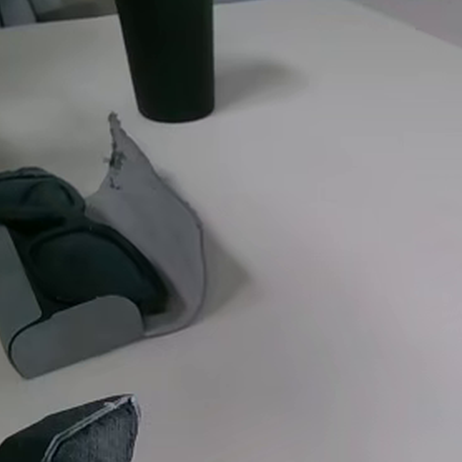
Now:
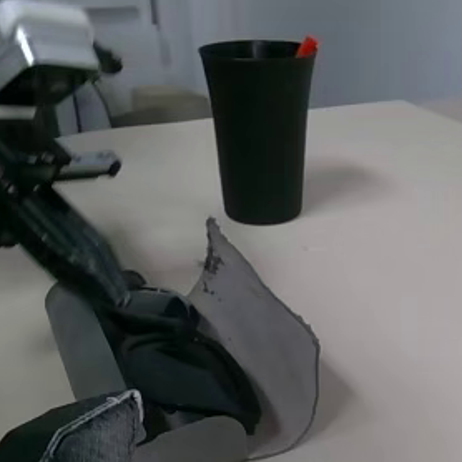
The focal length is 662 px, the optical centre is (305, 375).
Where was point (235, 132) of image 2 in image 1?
[139, 23]
